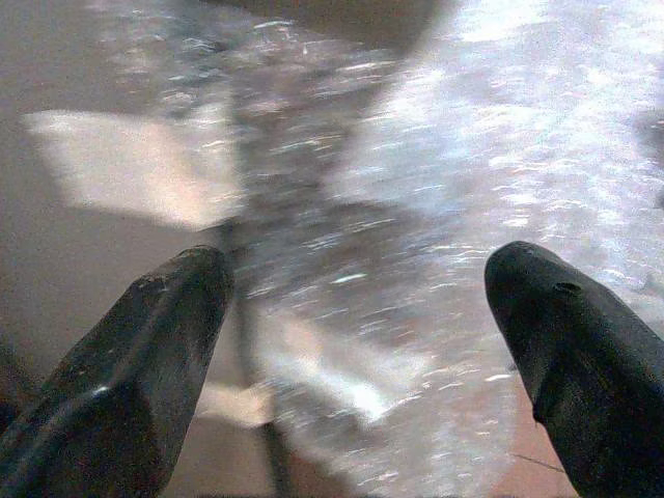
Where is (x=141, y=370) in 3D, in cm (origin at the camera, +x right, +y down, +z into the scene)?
(-2.7, 1.7, 6.0)

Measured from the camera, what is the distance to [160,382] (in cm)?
6.5

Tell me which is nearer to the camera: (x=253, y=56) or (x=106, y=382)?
(x=106, y=382)

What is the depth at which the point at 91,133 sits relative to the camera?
0.15 metres

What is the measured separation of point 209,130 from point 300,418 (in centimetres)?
12.6

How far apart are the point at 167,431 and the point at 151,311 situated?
0.02 metres

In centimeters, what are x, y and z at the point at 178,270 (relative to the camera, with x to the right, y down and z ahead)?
(-3.0, 0.4, 8.2)

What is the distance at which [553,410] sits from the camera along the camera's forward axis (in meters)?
0.07

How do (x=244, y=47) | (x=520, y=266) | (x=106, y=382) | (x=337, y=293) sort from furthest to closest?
1. (x=337, y=293)
2. (x=244, y=47)
3. (x=520, y=266)
4. (x=106, y=382)

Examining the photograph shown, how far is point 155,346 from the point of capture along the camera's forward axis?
0.06m

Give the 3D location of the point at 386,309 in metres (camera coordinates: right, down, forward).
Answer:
(0.016, 0.019, 0.134)

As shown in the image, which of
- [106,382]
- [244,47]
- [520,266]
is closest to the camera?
[106,382]

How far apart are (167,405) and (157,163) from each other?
9.9 centimetres

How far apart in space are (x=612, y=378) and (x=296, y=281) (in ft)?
0.32

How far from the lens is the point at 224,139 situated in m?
0.13

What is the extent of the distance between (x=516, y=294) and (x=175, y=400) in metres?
0.07

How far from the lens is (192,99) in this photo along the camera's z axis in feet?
0.40

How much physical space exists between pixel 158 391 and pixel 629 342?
70mm

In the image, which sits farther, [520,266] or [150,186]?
[150,186]

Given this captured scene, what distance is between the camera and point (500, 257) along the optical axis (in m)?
0.10

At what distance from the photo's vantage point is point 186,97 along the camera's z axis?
0.12 meters

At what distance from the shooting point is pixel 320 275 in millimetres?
137

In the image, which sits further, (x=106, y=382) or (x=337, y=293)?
(x=337, y=293)
